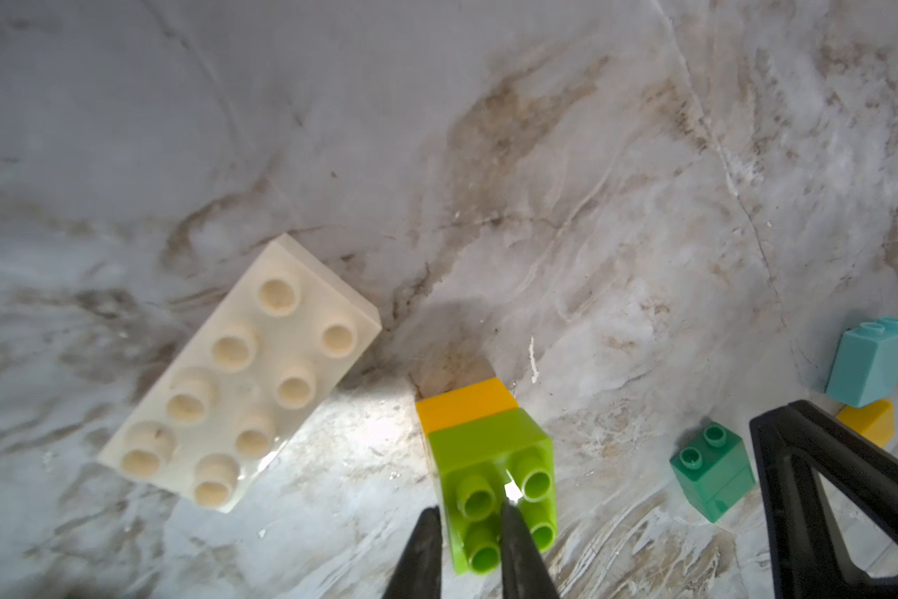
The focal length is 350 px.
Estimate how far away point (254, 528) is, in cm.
11.8
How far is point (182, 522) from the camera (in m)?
0.11
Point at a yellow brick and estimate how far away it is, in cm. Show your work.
Pixel: (467, 403)
Opposite edges: (419, 419), (509, 392)
Apparent size = √((509 - 419)² + (419 - 392)²) = 94 px
Real size ≈ 3.0 cm
Distance from the camera = focal length · real size / apparent size = 350 · 3.0 / 94 = 11.2 cm
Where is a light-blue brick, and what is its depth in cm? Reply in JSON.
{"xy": [869, 361], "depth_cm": 18.8}
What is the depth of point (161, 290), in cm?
9.0
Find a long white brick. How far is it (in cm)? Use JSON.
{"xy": [238, 379], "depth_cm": 8.4}
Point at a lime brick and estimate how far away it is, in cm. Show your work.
Pixel: (493, 465)
Opposite edges: (443, 502), (554, 480)
Apparent size = √((554 - 443)² + (502 - 480)²) = 113 px
Real size ≈ 3.0 cm
Distance from the camera = focal length · real size / apparent size = 350 · 3.0 / 113 = 9.3 cm
